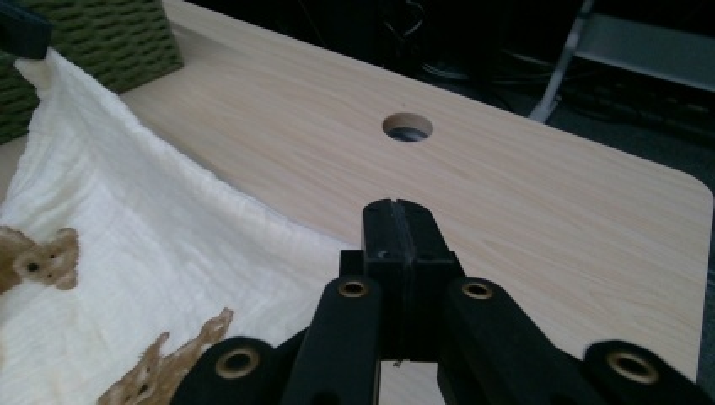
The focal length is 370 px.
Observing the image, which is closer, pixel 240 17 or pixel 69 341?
pixel 69 341

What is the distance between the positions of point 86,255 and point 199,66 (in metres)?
0.287

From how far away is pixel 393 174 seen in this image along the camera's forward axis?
313mm

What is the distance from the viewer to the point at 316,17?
4.563 ft

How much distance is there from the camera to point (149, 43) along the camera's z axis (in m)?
0.405

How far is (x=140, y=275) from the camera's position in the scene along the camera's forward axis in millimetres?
231

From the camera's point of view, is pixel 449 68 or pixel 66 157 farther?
pixel 449 68

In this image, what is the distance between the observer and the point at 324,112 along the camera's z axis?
0.377 meters

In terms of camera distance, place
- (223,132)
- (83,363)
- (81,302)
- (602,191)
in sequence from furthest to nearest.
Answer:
(223,132) → (602,191) → (81,302) → (83,363)

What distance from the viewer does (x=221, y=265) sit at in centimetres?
22.4

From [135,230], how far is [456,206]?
233 millimetres

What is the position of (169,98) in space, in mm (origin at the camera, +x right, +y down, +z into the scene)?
(-204, -113, 397)

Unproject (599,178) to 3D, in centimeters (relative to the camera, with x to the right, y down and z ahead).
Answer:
(20.5, -2.1, 30.8)

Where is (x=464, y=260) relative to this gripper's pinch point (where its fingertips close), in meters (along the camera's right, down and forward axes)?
(0.065, 0.034, 0.141)

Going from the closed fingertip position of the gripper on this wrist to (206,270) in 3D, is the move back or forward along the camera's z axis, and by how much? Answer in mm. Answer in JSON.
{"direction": "forward", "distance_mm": 113}

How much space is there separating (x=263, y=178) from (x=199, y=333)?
142 mm

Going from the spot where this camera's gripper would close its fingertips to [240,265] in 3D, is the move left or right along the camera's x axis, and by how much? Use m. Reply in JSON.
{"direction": "left", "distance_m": 0.080}

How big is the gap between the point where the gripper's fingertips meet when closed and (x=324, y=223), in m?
0.167

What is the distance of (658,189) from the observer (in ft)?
0.979

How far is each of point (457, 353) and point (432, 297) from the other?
1.3cm

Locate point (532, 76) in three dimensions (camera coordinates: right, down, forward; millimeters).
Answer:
(788, -565, 1642)

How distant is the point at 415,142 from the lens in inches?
13.47

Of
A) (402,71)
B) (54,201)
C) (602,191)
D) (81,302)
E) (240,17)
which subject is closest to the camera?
(81,302)

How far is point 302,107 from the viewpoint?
0.383 metres

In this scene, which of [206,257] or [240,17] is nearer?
[206,257]

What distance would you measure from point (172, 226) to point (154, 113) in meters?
0.193

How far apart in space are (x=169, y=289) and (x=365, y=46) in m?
1.330
